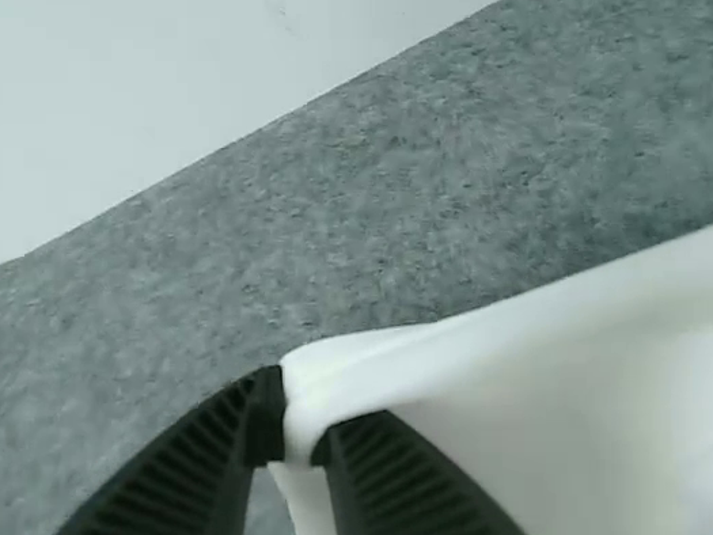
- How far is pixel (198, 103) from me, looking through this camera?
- Maybe 26.8 centimeters.
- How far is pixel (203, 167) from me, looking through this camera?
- Maybe 27.7 centimeters.
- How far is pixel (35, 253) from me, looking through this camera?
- Maybe 28.1 centimeters.
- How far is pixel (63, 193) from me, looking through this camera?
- Maybe 27.9 centimeters.
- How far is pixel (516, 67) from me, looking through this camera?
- Maybe 24.8 centimeters.
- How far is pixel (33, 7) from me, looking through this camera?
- Maybe 22.5 centimeters.
